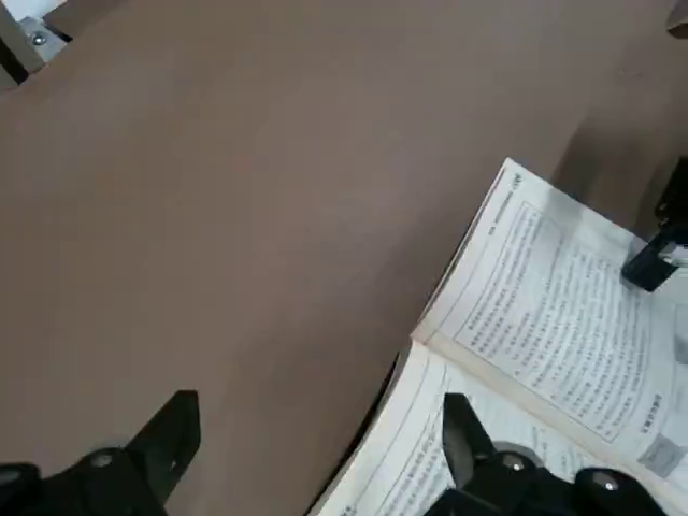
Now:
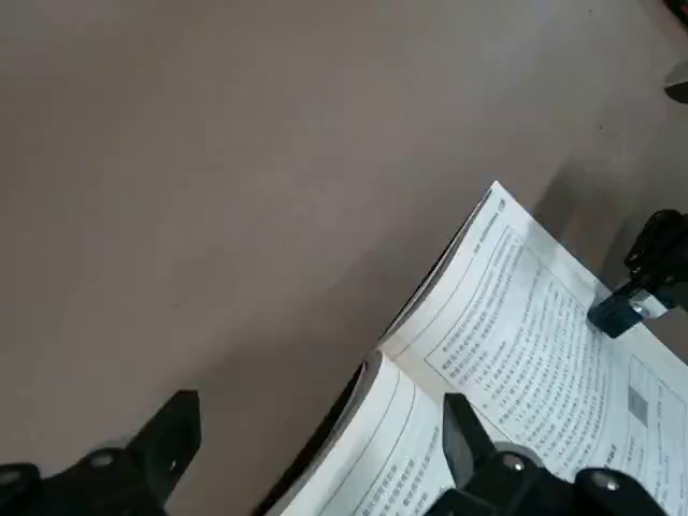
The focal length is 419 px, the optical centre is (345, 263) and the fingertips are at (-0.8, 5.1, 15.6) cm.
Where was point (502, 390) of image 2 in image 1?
[531, 357]
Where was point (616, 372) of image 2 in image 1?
[658, 324]
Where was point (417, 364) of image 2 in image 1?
[447, 344]
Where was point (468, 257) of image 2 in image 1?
[483, 240]
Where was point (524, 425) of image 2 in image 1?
[557, 386]
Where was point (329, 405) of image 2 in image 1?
[373, 394]
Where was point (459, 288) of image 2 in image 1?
[477, 271]
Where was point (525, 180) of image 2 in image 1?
[541, 147]
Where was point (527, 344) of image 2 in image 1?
[552, 311]
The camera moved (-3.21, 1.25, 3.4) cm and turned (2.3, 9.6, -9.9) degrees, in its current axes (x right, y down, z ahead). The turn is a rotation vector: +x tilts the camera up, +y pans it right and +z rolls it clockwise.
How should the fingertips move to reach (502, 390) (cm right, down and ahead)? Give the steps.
Match in image 1: (531, 357)
Lens distortion: small
Without the rotation = (531, 357) rotated by (-2.3, -9.6, 9.9) degrees = (435, 393)
Parallax in x = 435 - 502 = -67 px
Pixels from centre = 435 - 345 = 90 px
Depth = (focal length × move right - pixels from centre × move ahead) / parallax = (419 × (-3.21) - 90 × 3.4) / (-67) = (-1344.99 - 306) / (-67) = -1650.99 / (-67) = 24.6 cm
Right of the camera = (x - centre x) × depth / focal length = (502 - 345) × 24.6 / 419 = 9.2 cm
Down from the camera = (y - centre y) × depth / focal length = (390 - 263) × 24.6 / 419 = 7.5 cm
Offset = (right, down, depth) - fingertips = (9.2, 7.5, 24.6) - (-0.8, 5.1, 15.6) = (10.0, 2.4, 9.0) cm
Would the fingertips close on that exact spot? no
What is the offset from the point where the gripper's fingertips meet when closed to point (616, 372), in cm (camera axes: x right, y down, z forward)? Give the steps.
Match in image 1: (658, 324)
Lens distortion: small
Without the rotation = (658, 324) rotated by (-2.3, -9.6, 9.9) degrees = (548, 377)
Parallax in x = 548 - 616 = -68 px
Pixels from centre = 548 - 345 = 203 px
Depth = (focal length × move right - pixels from centre × move ahead) / parallax = (419 × (-3.21) - 203 × 3.4) / (-68) = (-1344.99 - 690.2) / (-68) = -2035.19 / (-68) = 29.9 cm
Right of the camera ≈ 19.6 cm
Down from the camera ≈ 7.9 cm
Offset = (right, down, depth) - fingertips = (19.6, 7.9, 29.9) - (-0.8, 5.1, 15.6) = (20.4, 2.8, 14.3) cm
Would the fingertips close on that exact spot? no
